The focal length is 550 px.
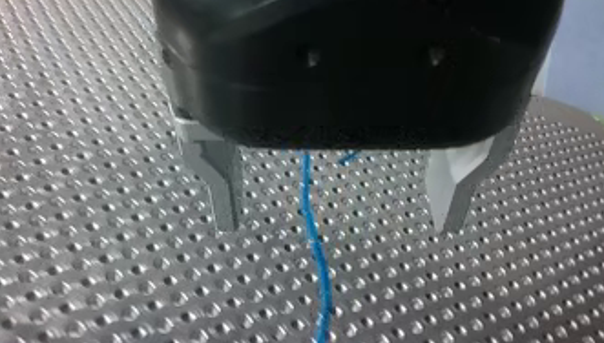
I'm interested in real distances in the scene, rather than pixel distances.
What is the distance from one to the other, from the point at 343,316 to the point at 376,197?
0.132m

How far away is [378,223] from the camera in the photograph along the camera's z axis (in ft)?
1.361

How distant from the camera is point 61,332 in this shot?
0.927ft

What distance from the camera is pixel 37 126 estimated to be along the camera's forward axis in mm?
408

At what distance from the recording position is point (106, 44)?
0.529 m

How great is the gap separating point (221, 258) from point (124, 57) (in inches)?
10.23

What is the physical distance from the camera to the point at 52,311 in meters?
0.291

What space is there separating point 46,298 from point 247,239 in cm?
12.7

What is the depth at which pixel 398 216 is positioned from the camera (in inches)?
16.90

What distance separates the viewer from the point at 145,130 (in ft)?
1.434

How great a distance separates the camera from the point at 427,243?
16.17 inches

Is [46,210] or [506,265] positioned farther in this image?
[506,265]

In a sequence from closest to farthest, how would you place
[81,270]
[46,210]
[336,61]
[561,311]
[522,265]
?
1. [336,61]
2. [81,270]
3. [46,210]
4. [561,311]
5. [522,265]

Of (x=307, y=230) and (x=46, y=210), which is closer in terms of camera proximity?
(x=46, y=210)

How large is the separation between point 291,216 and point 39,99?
0.220 metres

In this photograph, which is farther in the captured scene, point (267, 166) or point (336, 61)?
point (267, 166)

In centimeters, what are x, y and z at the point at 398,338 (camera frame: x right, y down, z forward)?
(5.8, 10.1, 33.3)

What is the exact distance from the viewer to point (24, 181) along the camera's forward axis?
361mm

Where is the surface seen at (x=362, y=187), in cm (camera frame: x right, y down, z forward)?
(4.9, 1.3, 44.7)

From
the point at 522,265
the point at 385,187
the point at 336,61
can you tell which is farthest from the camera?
the point at 385,187

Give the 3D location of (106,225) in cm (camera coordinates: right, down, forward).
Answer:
(-12.3, 3.4, 34.9)

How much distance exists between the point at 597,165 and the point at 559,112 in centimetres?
10.6
